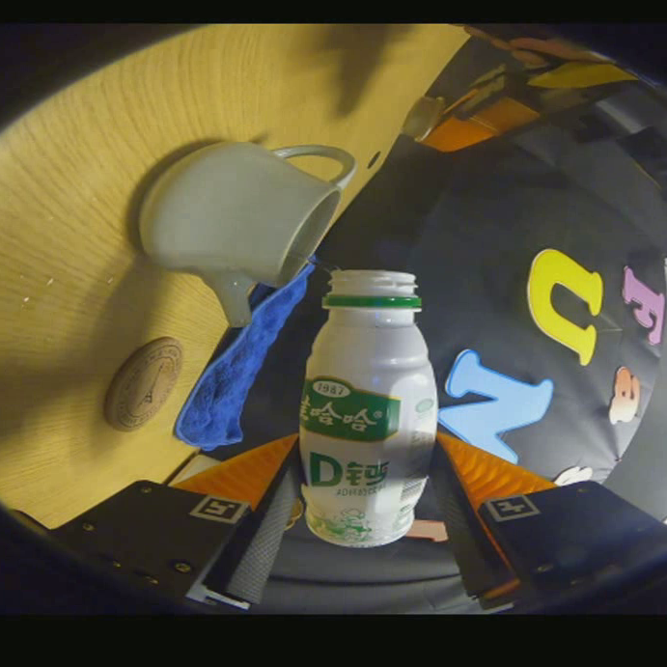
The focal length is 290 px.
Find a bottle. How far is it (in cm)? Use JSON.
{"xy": [369, 406], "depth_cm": 10.1}
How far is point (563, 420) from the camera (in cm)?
52.4
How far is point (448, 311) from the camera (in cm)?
50.7
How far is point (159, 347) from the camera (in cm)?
16.9
